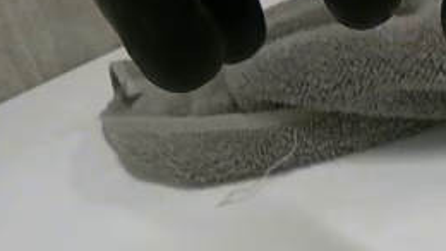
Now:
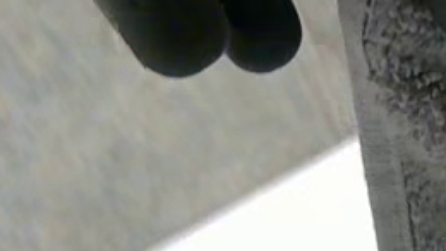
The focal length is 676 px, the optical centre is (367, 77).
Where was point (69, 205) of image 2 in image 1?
out of view
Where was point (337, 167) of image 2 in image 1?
[15, 112]
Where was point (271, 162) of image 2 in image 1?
out of view
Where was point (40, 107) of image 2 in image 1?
out of view
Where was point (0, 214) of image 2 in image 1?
out of view
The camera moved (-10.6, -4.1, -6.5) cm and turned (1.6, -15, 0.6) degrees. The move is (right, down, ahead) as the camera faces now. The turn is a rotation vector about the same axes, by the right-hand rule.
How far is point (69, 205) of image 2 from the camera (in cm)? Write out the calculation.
Same point in image 1: out of view, so can't triangulate
Depth: about 61.7 cm
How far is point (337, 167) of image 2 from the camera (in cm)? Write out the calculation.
Same point in image 1: (15, 112)
Lens distortion: small
Corrected for the turn = (15, 112) rotated by (-1.6, 15, -0.6) degrees = (217, 129)
Shift in x = 217 - 337 = -120 px
Pixels from centre = 217 - 367 = -150 px
Depth = (focal length * move right - pixels from centre * move ahead) / shift = (676 * (-10.6) - (-150) * (-6.5)) / (-120) = (-7165.6 - 975) / (-120) = -8140.6 / (-120) = 67.8 cm
